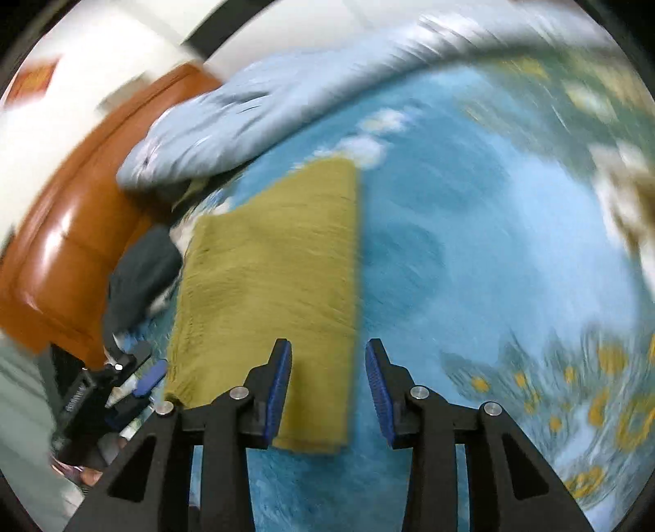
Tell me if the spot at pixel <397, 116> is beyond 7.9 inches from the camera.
Yep.
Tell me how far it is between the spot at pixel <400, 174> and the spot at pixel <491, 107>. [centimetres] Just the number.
16.9
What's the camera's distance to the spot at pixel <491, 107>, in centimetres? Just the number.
20.6
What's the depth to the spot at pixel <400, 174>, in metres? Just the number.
0.244
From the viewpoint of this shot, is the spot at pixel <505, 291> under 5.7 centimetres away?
Nope.
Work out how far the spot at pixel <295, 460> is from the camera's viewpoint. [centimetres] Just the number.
15.4
